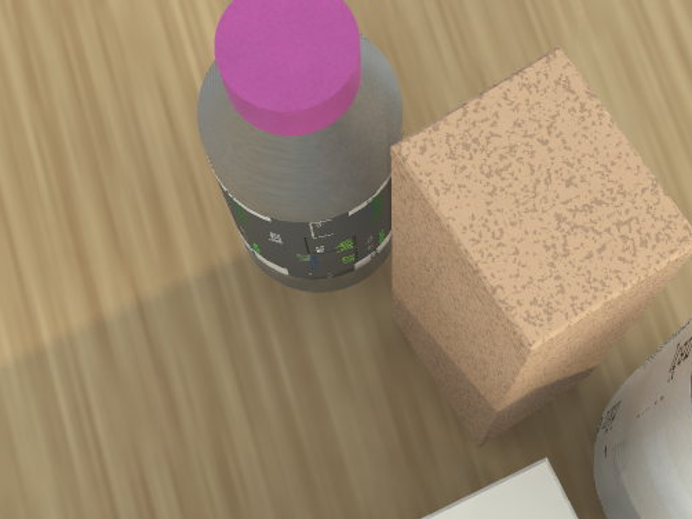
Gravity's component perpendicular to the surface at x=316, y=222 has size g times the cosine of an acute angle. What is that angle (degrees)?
89
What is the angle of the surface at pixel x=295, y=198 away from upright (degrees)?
26
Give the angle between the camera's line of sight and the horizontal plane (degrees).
74
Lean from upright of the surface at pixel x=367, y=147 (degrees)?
26
